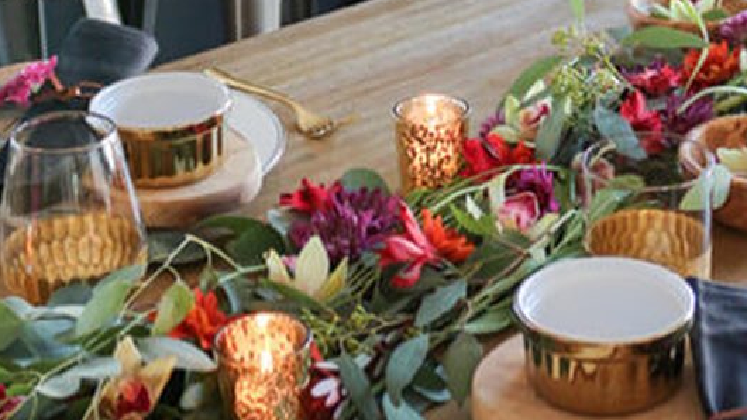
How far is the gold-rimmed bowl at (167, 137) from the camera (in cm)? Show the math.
Edge pixels: (89, 110), (227, 110)
Real span ≈ 11.0 cm
Apparent span = 227 - 89 = 138 px
Focal length ≈ 1940 px
Distance = focal length * real span / apparent span = 1940 * 11.0 / 138 = 154.6 cm
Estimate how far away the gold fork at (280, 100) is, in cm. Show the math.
Edge pixels: (208, 70), (331, 134)
Real span ≈ 12.4 cm
Apparent span = sqrt((331 - 208)^2 + (134 - 70)^2) = 139 px
Distance = focal length * real span / apparent span = 1940 * 12.4 / 139 = 173.1 cm
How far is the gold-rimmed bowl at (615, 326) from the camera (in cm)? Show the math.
Edge pixels: (512, 306), (695, 306)
Real span ≈ 11.2 cm
Apparent span = 695 - 512 = 183 px
Distance = focal length * real span / apparent span = 1940 * 11.2 / 183 = 118.7 cm
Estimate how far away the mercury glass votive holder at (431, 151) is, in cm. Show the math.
Edge pixels: (429, 93), (429, 191)
Real span ≈ 7.8 cm
Apparent span = 191 - 93 = 98 px
Distance = focal length * real span / apparent span = 1940 * 7.8 / 98 = 154.4 cm
